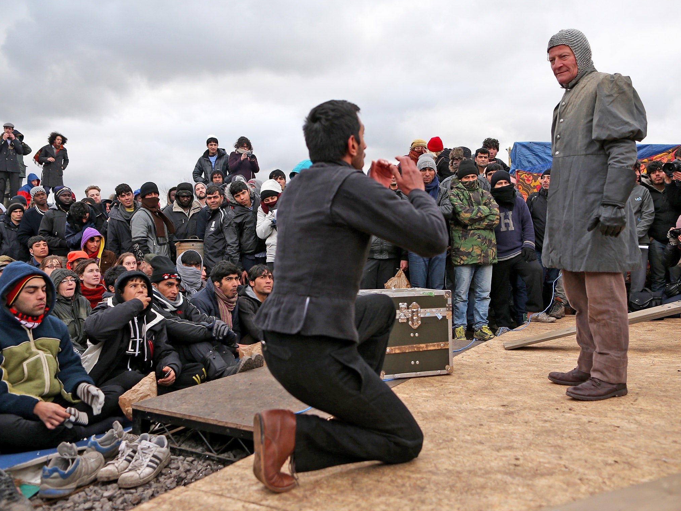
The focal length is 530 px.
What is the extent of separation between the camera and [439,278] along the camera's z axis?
650cm

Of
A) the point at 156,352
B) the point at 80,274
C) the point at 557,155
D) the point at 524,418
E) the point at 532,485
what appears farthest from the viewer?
the point at 80,274

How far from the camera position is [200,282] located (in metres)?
6.42

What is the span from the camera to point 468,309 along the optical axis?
269 inches

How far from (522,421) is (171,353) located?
9.37 feet

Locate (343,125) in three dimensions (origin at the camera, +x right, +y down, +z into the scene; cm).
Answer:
(1, -53, 215)

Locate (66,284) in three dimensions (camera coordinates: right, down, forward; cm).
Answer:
(-249, 26, 478)

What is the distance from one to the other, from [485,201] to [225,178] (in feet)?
18.7

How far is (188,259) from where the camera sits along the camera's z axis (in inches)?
251

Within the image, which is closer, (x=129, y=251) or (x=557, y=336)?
(x=557, y=336)

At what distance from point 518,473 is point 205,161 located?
31.0 ft

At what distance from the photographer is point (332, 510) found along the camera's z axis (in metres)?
1.85

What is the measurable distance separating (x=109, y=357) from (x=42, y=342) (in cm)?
62

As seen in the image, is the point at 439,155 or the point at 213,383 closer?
the point at 213,383

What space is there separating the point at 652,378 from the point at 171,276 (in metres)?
3.93

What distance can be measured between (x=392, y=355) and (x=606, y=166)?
6.24ft

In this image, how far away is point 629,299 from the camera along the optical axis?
7.41 meters

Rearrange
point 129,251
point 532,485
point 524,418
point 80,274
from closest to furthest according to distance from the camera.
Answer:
point 532,485
point 524,418
point 80,274
point 129,251

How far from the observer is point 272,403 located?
3280mm

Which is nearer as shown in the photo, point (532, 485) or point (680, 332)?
point (532, 485)

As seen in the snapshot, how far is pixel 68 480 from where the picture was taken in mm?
2733

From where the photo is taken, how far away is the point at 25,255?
27.4ft

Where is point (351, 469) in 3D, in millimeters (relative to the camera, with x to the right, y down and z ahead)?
(45, 898, 2211)
